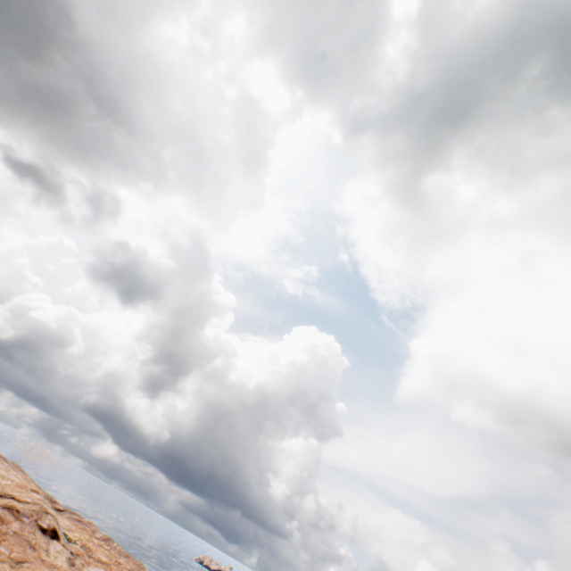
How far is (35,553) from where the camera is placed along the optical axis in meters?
25.2

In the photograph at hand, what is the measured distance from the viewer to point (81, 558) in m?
38.1

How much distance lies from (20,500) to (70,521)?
24.8 m

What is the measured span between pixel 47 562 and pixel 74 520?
27916mm

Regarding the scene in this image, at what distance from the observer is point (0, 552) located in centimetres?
2256

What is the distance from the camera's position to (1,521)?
2484cm

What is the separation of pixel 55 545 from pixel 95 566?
15.8 meters

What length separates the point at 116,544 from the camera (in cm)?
4797

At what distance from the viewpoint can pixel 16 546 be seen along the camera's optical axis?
24297mm

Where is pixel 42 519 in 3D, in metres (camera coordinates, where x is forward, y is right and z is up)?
(28.56, -24.32, -23.43)

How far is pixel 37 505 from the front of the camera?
2944 centimetres

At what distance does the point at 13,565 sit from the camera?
22641mm

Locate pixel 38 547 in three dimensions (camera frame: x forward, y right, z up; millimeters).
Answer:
(25969, -22439, -23818)

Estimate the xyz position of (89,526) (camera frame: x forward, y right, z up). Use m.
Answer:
(47.25, -32.41, -39.94)

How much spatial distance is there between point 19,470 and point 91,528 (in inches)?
590

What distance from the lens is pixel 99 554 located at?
138 feet
